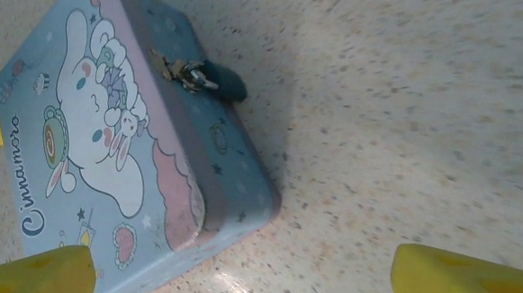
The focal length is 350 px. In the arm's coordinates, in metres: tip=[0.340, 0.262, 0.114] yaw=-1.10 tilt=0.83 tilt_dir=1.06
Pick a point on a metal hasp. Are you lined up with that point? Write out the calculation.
Metal hasp: pixel (183, 74)
Where the gripper would land if lowered vertically: (346, 232)
Offset right in the picture ≈ -0.067 m
Offset up in the picture ≈ 0.084 m
Picture right, in the arm's axes = (cos(yaw), sin(yaw)) = (cos(-1.10), sin(-1.10)) = (0.454, -0.891)
Picture up, in the arm's axes = (-sin(yaw), cos(yaw)) = (0.891, 0.454)
Move = offset right * picture right + offset up * picture up = -0.067 * (0.454, -0.891) + 0.084 * (0.891, 0.454) = (0.044, 0.098) m
Goal = tip + move = (0.340, 0.262) + (0.044, 0.098) = (0.384, 0.360) m
Distance to move = sqrt(0.044^2 + 0.098^2) = 0.107 m
Lined up (within 0.02 m)? 0.107 >= 0.02, so no
